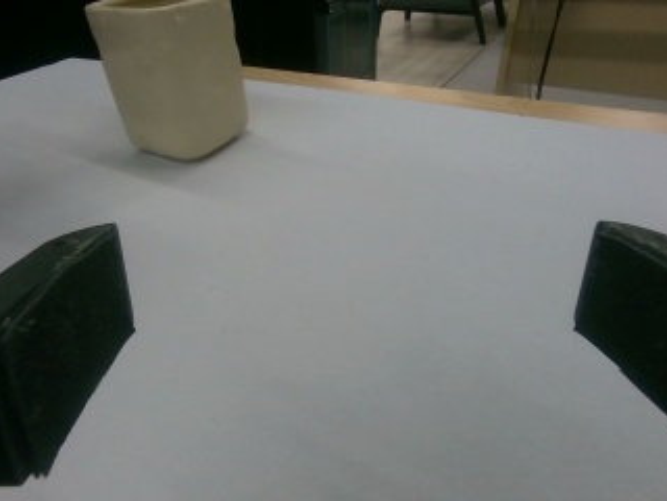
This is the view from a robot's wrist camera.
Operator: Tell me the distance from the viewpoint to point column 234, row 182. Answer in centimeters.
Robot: About 32.1 centimeters.
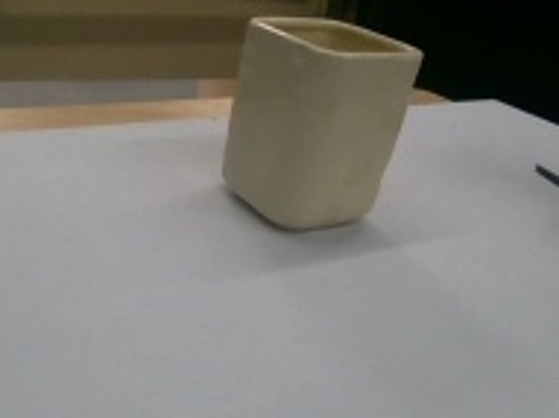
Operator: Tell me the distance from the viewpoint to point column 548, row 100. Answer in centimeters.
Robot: About 134.7 centimeters.
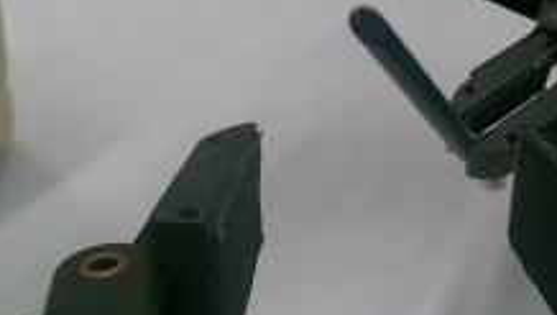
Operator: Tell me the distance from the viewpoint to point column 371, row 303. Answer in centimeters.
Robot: About 23.9 centimeters.
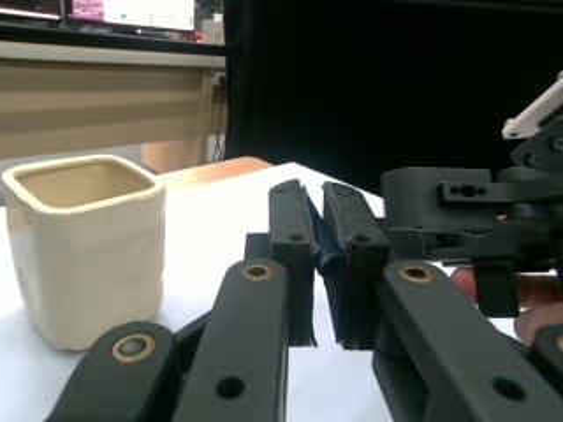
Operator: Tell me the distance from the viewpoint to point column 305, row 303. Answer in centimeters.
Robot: About 8.5 centimeters.
